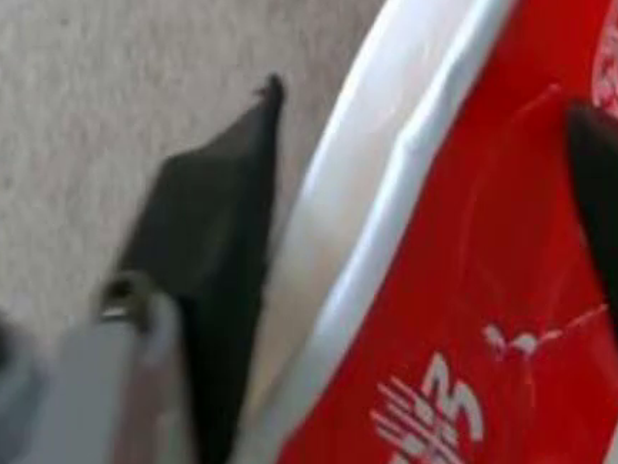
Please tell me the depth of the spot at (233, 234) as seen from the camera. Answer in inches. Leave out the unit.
3.8
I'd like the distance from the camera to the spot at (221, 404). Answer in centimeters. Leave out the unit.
9.6
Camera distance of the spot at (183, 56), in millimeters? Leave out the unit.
180
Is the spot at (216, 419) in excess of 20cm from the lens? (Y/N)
N
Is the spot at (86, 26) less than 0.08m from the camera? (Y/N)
N
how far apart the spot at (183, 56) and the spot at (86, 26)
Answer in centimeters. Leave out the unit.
2.6
